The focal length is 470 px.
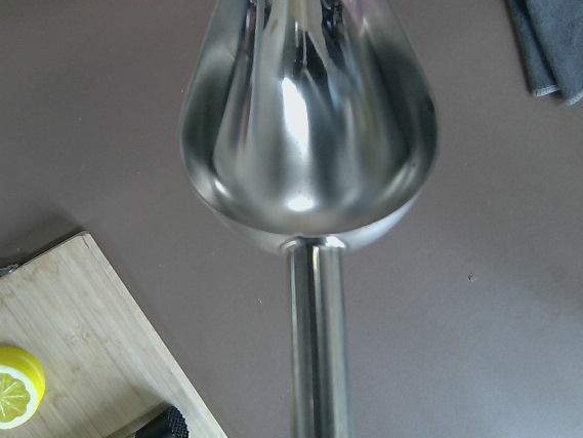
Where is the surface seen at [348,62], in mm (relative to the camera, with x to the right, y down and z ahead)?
(17, -48, 144)

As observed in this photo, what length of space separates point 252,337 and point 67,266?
0.168 m

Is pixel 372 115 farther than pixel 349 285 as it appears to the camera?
No

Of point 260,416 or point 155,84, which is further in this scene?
point 260,416

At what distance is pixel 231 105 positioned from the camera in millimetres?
145

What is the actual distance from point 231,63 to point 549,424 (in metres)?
0.505

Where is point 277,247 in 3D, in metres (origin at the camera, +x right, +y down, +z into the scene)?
(-0.004, 0.008, 0.137)

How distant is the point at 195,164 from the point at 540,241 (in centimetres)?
39.4

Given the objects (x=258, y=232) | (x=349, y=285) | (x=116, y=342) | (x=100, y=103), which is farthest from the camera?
(x=349, y=285)

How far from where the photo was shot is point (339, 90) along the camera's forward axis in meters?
0.143

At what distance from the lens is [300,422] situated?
4.31 inches

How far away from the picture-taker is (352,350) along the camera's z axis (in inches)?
17.30

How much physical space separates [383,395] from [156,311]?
0.744ft

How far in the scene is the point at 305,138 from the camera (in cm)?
14.1

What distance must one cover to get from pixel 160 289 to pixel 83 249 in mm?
72

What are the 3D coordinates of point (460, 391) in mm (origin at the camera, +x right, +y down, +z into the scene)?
(163, 166, 462)

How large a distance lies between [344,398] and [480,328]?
15.01 inches

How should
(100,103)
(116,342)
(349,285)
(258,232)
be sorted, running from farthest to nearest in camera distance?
(349,285), (116,342), (100,103), (258,232)

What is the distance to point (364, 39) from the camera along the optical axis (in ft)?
0.477

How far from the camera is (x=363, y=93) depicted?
0.471ft

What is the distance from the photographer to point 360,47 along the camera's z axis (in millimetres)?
145

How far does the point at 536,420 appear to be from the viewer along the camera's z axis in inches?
18.89

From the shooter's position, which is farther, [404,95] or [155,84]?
[155,84]
